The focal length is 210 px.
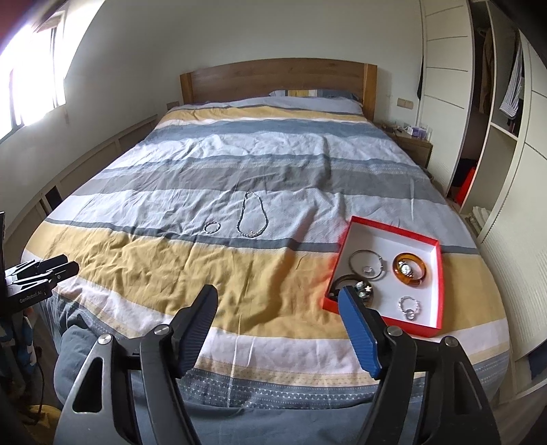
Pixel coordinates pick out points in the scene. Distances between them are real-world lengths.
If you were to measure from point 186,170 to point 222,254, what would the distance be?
46.0 cm

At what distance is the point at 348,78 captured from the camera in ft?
4.589

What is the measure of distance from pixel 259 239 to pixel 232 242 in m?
0.056

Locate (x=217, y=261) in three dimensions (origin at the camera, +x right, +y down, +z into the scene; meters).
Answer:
(-0.118, 0.054, 0.398)

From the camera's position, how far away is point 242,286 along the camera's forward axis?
0.353 m

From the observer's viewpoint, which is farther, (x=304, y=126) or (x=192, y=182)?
(x=304, y=126)

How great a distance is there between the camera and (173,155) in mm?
858

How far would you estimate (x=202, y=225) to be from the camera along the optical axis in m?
0.481

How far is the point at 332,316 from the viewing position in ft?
1.016

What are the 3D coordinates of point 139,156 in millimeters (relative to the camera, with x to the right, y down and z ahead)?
(-782, -433, 945)

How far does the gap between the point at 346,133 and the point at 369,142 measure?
0.583 feet

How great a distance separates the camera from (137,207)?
1.775ft

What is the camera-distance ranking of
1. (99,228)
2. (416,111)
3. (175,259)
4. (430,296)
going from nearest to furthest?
(430,296) < (175,259) < (99,228) < (416,111)

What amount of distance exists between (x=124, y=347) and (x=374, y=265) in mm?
398

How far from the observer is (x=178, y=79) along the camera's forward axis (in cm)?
156.9

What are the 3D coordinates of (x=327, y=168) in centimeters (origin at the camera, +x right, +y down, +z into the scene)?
(15.9, -20.7, 64.5)

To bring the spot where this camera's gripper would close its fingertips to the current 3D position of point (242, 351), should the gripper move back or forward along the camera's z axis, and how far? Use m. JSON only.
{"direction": "forward", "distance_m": 0.136}

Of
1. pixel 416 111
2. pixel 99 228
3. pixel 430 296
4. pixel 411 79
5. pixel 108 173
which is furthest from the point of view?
pixel 416 111

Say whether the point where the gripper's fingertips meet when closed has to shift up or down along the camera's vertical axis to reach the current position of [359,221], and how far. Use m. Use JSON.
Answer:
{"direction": "up", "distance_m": 0.061}

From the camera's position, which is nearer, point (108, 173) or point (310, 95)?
point (108, 173)

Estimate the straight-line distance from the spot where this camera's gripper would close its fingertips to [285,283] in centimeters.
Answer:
23.5

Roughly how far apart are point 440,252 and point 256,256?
0.371m

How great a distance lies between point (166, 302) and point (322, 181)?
49.4 centimetres

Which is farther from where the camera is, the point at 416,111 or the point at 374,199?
the point at 416,111

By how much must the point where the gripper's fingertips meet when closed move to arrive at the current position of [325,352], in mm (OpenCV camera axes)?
(65, 130, 129)

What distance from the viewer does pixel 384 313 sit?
300 millimetres

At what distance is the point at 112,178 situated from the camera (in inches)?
29.92
